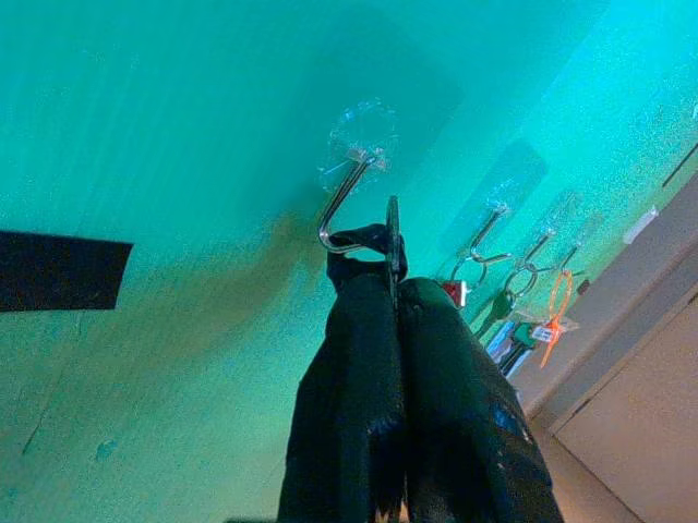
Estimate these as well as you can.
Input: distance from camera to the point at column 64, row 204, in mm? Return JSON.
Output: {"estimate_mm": 72}
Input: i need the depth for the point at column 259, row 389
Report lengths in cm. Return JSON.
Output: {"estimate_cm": 15.0}
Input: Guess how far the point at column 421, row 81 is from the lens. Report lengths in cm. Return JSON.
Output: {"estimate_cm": 10.3}
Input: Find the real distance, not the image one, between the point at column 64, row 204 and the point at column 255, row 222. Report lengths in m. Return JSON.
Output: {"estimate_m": 0.038}
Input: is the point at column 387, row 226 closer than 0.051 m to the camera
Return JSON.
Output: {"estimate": false}
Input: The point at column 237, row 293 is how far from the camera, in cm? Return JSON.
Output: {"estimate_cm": 11.2}
